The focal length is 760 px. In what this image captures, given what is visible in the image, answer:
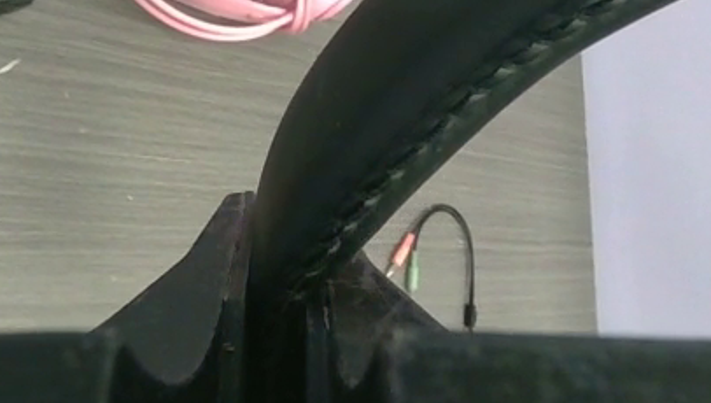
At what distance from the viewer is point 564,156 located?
0.88 meters

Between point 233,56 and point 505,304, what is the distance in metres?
0.38

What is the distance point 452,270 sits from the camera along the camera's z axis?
718 millimetres

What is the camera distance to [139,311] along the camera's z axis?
9.1 centimetres

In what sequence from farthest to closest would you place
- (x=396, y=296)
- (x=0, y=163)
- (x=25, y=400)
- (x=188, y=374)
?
(x=0, y=163) → (x=396, y=296) → (x=188, y=374) → (x=25, y=400)

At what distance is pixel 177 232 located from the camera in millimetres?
514

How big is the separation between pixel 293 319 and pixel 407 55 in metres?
0.04

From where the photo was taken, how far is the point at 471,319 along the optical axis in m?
0.73

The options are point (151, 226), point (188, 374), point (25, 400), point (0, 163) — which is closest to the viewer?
point (25, 400)

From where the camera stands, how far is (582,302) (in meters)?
0.87

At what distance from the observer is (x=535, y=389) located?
0.04 metres

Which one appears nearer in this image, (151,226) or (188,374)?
(188,374)

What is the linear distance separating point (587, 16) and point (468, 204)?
0.67 meters

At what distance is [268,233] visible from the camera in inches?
3.69

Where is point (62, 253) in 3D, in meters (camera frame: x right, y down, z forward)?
(-0.180, 0.032, 0.455)

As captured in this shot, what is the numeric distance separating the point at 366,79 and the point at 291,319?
0.103 feet

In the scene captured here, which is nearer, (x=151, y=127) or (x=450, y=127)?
(x=450, y=127)

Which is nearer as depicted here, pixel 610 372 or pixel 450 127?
pixel 610 372

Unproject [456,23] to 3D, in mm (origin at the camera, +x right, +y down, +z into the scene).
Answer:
(11, -19, 80)

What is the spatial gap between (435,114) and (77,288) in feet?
1.40

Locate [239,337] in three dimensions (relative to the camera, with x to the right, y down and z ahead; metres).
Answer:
(-0.014, 0.016, 0.094)

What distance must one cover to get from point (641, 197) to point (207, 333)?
2.844 ft

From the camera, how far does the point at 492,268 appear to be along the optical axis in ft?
2.50
